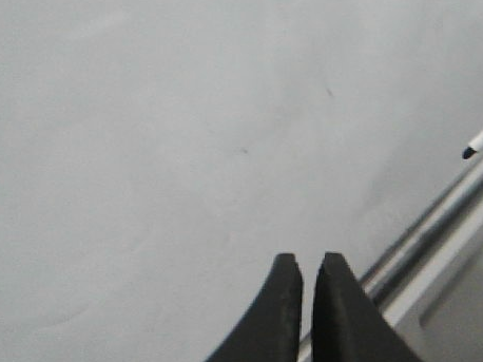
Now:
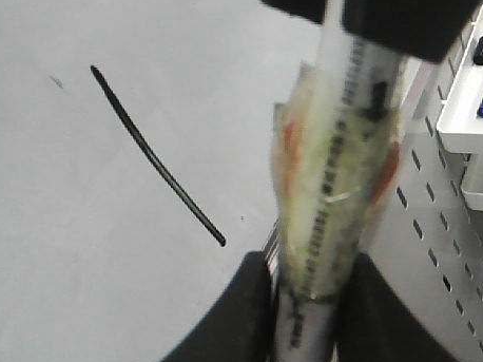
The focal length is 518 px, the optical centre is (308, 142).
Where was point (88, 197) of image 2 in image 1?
[321, 165]
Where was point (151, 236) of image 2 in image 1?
[341, 203]
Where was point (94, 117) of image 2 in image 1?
[339, 119]
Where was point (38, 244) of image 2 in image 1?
[293, 181]
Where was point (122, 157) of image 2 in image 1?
[343, 148]
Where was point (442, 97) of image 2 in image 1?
out of view
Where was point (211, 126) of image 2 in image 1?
[392, 147]
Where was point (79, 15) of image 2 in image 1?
[352, 58]
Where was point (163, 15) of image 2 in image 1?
[390, 69]
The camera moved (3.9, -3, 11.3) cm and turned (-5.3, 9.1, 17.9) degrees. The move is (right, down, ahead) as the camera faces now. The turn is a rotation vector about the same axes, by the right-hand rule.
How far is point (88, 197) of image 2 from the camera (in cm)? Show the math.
In image 1: (321, 165)
Lens distortion: small
With the camera's turn undone = (321, 165) rotated by (5.3, -9.1, -17.9) degrees = (239, 125)
Disparity in x = 239 - 88 = 151 px
Pixels from centre = 239 - 308 = -69 px
Depth = (focal length * move right - pixels from centre * move ahead) / disparity = (518 * 3.9 - (-69) * 11.3) / 151 = (2020.2 - (-779.7)) / 151 = 2799.9 / 151 = 18.5 cm
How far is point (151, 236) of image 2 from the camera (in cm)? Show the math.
In image 1: (341, 203)
Lens distortion: small
With the camera's turn undone = (341, 203) rotated by (5.3, -9.1, -17.9) degrees = (270, 155)
Disparity in x = 270 - 151 = 119 px
Pixels from centre = 270 - 308 = -38 px
Depth = (focal length * move right - pixels from centre * move ahead) / disparity = (518 * 3.9 - (-38) * 11.3) / 119 = (2020.2 - (-429.4)) / 119 = 2449.6 / 119 = 20.6 cm
